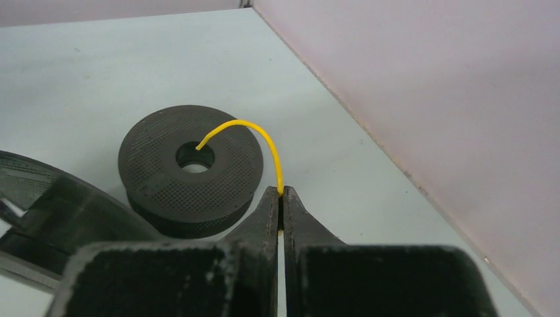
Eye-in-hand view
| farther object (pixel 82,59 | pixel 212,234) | pixel 82,59 |
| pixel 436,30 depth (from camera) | 0.476 metres |
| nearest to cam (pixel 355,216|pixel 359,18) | pixel 355,216 |
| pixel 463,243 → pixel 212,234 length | 0.462 metres |
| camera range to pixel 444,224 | 0.545 metres |
